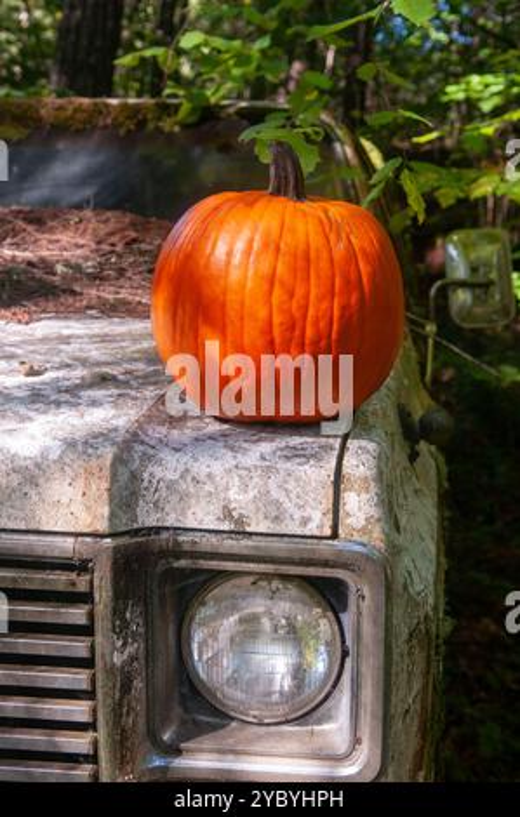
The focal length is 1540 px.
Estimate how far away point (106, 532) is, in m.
1.543
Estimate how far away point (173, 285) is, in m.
1.762
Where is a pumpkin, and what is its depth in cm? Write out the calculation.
Location: (280, 287)
Edge pixels: (155, 270), (402, 308)
Size in the image = √((402 - 155)² + (308 - 270)²) = 250 px
True size ≈ 28.0 cm
Depth = focal length · true size / size in the image = 1540 · 28.0 / 250 = 172.5 cm
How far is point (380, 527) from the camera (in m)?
1.544
